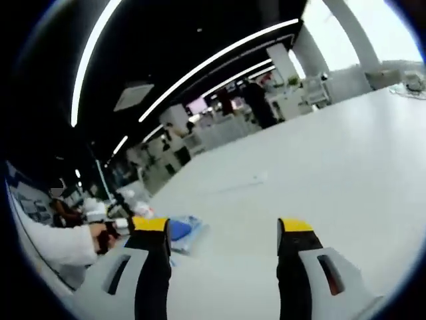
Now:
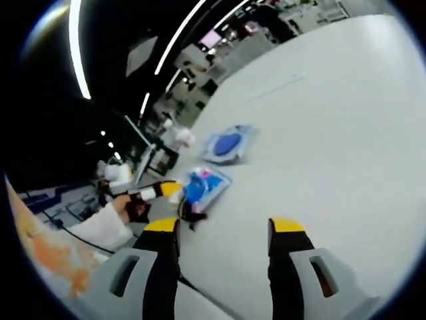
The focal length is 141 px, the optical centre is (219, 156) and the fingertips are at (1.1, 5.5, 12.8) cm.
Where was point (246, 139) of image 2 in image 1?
[195, 234]
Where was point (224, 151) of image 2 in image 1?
[175, 238]
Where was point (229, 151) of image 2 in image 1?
[179, 239]
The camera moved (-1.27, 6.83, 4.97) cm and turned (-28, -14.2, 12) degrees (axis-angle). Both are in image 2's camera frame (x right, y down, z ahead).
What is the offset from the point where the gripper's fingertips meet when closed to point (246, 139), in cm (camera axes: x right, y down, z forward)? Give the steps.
In image 1: (195, 234)
Lens distortion: too large to triangulate
Estimated depth ≈ 33.0 cm
Right of the camera = (x - centre x) * depth / focal length = (246 - 219) * 33.0 / 141 = 6.3 cm
Down from the camera = (y - centre y) * depth / focal length = (139 - 156) * 33.0 / 141 = -4.0 cm
From the fingertips = (right, down, depth) - fingertips = (6.3, -4.0, 33.0) - (1.1, 5.5, 12.8) = (5.2, -9.5, 20.2) cm
Would closing now pinch that exact spot? no
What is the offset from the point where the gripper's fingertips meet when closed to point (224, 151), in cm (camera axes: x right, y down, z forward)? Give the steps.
In image 1: (175, 238)
Lens distortion: too large to triangulate
Estimated depth ≈ 37.3 cm
Right of the camera ≈ 1.2 cm
Down from the camera ≈ -1.2 cm
From the fingertips = (right, down, depth) - fingertips = (1.2, -1.2, 37.3) - (1.1, 5.5, 12.8) = (0.1, -6.7, 24.5) cm
Would closing now pinch that exact spot? no
